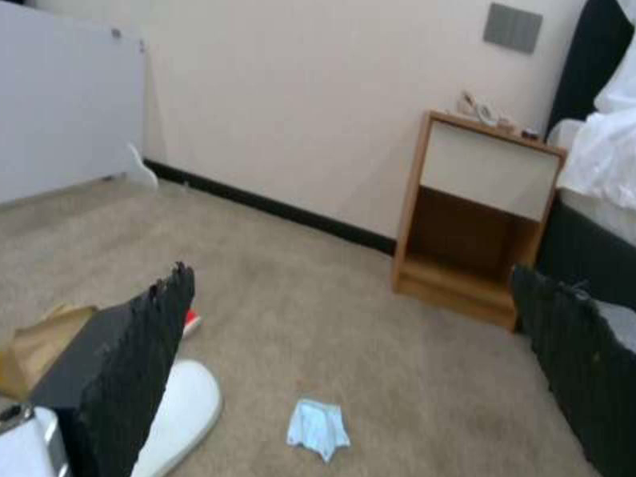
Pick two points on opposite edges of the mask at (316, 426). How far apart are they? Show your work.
Real size ≈ 11.2 cm
Edge pixels: (291, 416), (350, 441)
Size in the image = √((350 - 291)² + (441 - 416)²) = 64 px
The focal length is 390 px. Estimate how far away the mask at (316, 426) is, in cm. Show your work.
Distance = focal length × real size / size in the image = 390 × 11.2 / 64 = 68.2 cm
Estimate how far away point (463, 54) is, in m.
1.368
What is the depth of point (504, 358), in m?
1.086
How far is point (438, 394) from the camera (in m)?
0.883
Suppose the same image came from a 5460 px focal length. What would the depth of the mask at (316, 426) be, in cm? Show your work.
Distance = focal length × real size / size in the image = 5460 × 11.2 / 64 = 955.5 cm
